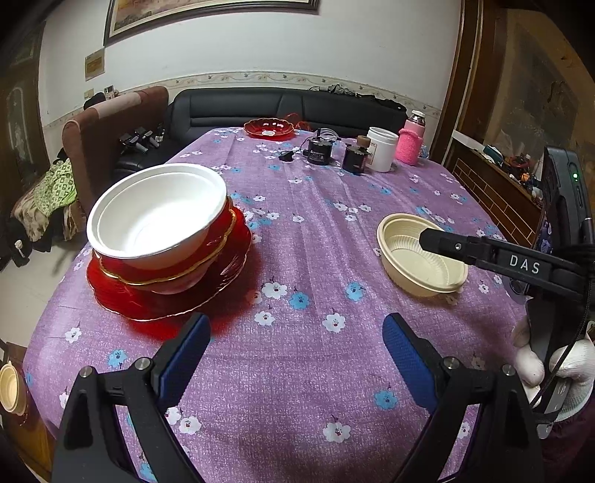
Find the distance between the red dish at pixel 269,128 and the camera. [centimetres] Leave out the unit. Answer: 71.4
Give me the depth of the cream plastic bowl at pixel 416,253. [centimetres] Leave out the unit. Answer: 33.8
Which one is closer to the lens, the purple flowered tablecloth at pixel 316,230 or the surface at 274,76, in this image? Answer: purple flowered tablecloth at pixel 316,230
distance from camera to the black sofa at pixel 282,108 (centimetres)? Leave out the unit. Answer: 134.1
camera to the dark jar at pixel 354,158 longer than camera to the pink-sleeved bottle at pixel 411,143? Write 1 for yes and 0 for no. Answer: 0
